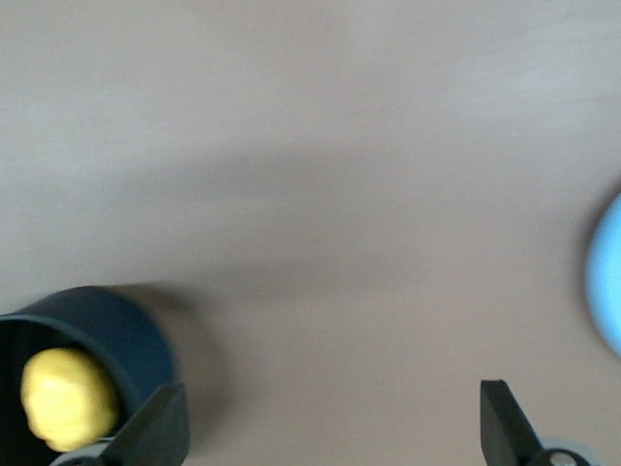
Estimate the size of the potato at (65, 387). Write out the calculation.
Actual span ≈ 8.4 cm
Edge pixels: (54, 348), (83, 446)
Span in pixels = √((83 − 54)² + (446 − 348)²) = 102 px
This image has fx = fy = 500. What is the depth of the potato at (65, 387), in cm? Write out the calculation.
Distance from the camera = focal length × actual span ÷ span in pixels = 500 × 8.4 ÷ 102 = 41.2 cm
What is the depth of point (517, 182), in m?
0.409
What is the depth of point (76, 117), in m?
0.424
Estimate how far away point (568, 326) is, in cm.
42.5
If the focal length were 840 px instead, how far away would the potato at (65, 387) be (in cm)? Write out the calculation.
Distance from the camera = focal length × actual span ÷ span in pixels = 840 × 8.4 ÷ 102 = 69.2 cm
